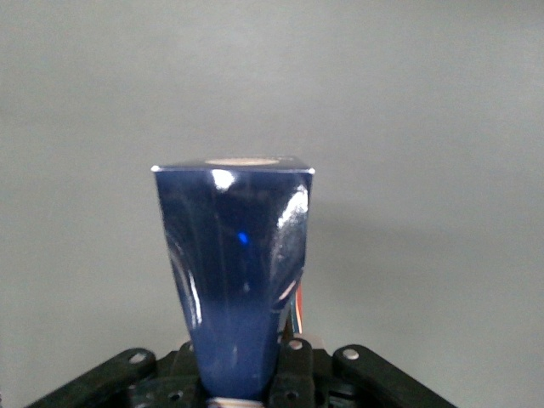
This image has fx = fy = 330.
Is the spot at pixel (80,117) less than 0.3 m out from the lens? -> no
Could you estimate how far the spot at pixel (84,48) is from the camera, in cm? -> about 42.6 cm
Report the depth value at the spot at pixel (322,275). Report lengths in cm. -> about 48.0 cm
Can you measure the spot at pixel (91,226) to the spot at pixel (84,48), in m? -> about 0.240 m
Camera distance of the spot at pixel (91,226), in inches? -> about 18.6 in
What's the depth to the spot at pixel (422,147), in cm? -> about 43.6 cm
